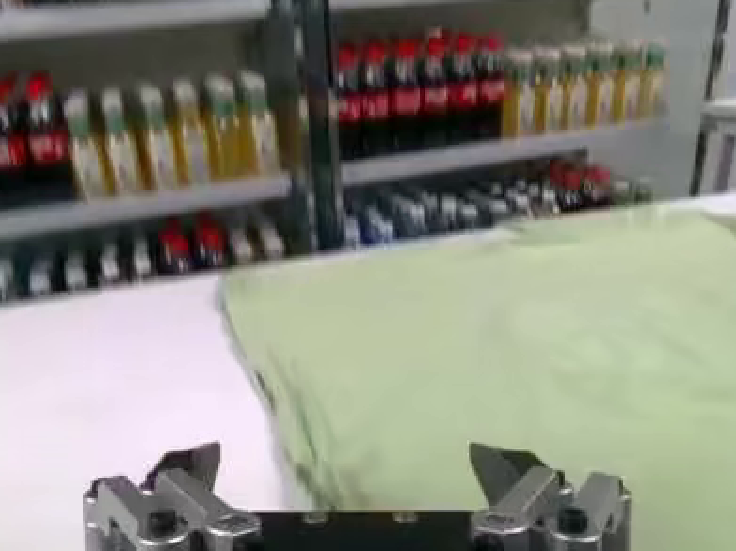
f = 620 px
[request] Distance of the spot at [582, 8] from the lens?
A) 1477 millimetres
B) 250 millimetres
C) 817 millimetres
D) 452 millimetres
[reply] A) 1477 millimetres
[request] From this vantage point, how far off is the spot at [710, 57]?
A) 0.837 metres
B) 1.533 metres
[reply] B) 1.533 metres
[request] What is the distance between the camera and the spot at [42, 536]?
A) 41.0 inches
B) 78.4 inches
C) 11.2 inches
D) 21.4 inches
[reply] C) 11.2 inches
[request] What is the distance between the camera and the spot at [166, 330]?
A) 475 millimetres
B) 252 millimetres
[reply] A) 475 millimetres
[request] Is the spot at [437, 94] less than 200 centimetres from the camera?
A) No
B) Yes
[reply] B) Yes
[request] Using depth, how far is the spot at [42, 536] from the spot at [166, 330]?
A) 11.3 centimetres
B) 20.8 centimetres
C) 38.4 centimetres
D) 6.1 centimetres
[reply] B) 20.8 centimetres
